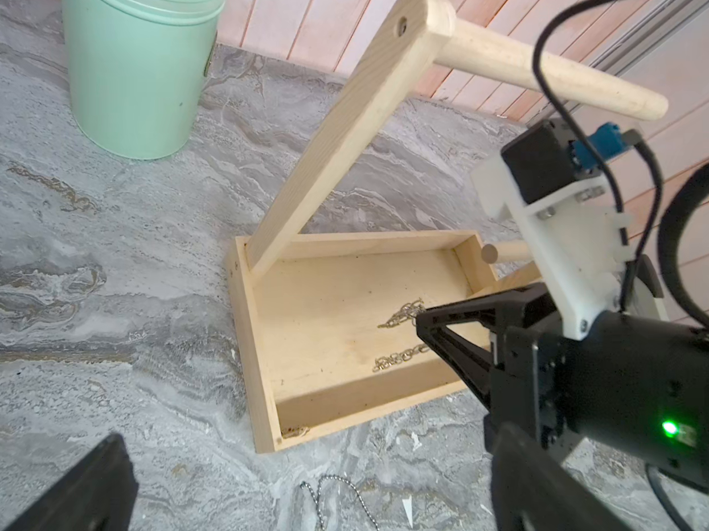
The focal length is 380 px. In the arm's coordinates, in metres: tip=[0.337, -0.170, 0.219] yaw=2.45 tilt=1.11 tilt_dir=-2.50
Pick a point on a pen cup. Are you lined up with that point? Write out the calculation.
Pen cup: at (139, 28)
Where the gripper would land if lowered vertically: (178, 481)
Error right in the image ≈ -0.087 m
Error up in the image ≈ 0.225 m
Image right, in the arm's axes = (cos(yaw), sin(yaw)) = (cos(2.45), sin(2.45)) = (-0.770, 0.638)
Image up, in the arm's axes = (-sin(yaw), cos(yaw)) = (-0.638, -0.770)
Move = error right · image right + error up · image up = -0.087 · (-0.770, 0.638) + 0.225 · (-0.638, -0.770) = (-0.077, -0.229) m
New position = tip + move = (0.337, -0.170) + (-0.077, -0.229) = (0.260, -0.399) m
Distance to move = √((-0.077)² + (-0.229)²) = 0.242 m
Lined up (within 0.02 m)? 0.242 ≥ 0.02, so no
